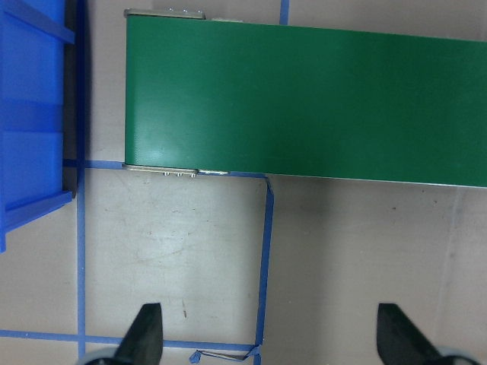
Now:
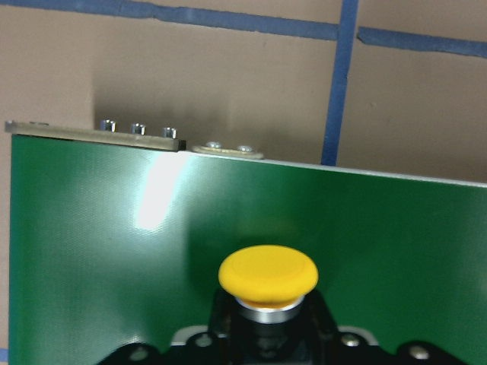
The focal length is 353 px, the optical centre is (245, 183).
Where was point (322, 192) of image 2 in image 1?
[271, 38]
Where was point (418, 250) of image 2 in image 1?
[318, 65]
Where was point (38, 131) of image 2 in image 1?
[140, 13]
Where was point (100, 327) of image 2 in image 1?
[170, 110]
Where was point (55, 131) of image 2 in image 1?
[148, 13]
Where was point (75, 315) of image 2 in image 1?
[158, 104]
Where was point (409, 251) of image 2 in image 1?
[313, 65]
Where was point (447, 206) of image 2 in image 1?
[329, 42]
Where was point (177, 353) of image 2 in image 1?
on the gripper
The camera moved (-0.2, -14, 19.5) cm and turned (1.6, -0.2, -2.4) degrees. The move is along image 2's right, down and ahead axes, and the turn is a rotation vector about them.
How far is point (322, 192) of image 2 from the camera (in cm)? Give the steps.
Same point in image 1: (271, 38)
Lens distortion: small
Without the rotation = (271, 38) rotated by (-1.6, 0.2, 2.4) degrees = (278, 51)
Disparity in y = 51 - 192 = -141 px
Pixels from centre = 51 - 183 = -132 px
Depth = (focal length × move down - pixels from centre × move ahead) / disparity = (353 × (-14) - (-132) × 19.5) / (-141) = (-4942 - (-2574)) / (-141) = -2368 / (-141) = 16.8 cm
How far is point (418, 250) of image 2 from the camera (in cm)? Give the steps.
Same point in image 1: (318, 65)
Lens distortion: small
Without the rotation = (318, 65) rotated by (-1.6, 0.2, 2.4) degrees = (323, 79)
Disparity in y = 79 - 250 = -171 px
Pixels from centre = 79 - 183 = -104 px
Depth = (focal length × move down - pixels from centre × move ahead) / disparity = (353 × (-14) - (-104) × 19.5) / (-171) = (-4942 - (-2028)) / (-171) = -2914 / (-171) = 17.0 cm
